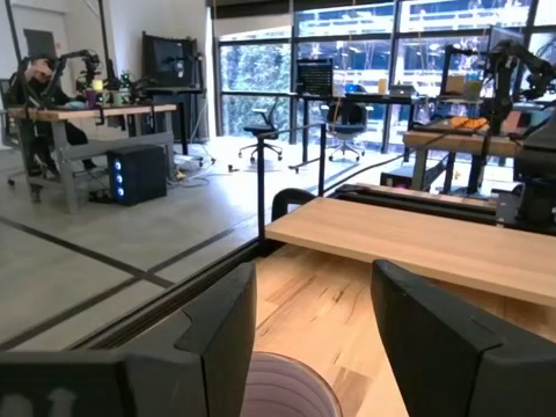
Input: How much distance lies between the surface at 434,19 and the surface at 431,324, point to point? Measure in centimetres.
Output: 435.3 cm.
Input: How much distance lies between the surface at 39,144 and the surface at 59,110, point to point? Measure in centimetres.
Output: 55.6 cm.
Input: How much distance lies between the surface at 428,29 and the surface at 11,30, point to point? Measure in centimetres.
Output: 462.1 cm.
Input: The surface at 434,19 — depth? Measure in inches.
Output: 145.3 in.
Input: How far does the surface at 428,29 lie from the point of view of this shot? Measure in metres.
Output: 3.741 m.
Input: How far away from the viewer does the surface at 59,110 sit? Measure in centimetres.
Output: 270.1 cm.
